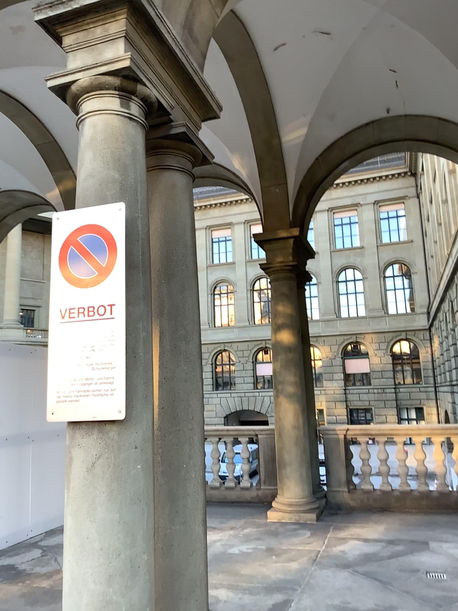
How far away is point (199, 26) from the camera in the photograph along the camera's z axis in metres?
3.54

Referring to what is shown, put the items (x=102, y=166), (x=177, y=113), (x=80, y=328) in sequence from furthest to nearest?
1. (x=177, y=113)
2. (x=102, y=166)
3. (x=80, y=328)

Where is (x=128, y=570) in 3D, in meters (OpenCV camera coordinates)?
(-0.43, 1.14, 2.23)

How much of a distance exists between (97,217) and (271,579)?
3218 mm

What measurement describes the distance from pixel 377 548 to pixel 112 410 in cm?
338

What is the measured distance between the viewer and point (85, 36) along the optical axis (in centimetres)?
269

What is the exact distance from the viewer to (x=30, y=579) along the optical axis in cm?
420

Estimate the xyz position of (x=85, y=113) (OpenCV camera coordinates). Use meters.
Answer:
(-0.75, -1.00, 2.66)

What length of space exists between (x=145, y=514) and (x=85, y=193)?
1.58m

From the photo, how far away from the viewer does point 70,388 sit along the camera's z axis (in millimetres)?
2325

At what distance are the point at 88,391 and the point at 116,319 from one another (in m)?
0.35

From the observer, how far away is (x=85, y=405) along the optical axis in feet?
7.56

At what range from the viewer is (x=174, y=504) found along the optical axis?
115 inches

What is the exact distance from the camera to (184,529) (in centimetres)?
291

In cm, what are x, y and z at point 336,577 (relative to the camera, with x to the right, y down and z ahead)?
(85, 214, 408)

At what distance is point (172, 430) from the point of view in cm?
296

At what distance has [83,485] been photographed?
2291mm

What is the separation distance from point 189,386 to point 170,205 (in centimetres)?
111

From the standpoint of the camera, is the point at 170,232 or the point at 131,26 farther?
the point at 170,232

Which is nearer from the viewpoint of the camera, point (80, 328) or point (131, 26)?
point (80, 328)

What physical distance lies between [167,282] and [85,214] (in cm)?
74

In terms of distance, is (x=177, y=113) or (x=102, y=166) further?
(x=177, y=113)

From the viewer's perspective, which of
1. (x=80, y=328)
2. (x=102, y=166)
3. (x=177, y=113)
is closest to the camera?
(x=80, y=328)
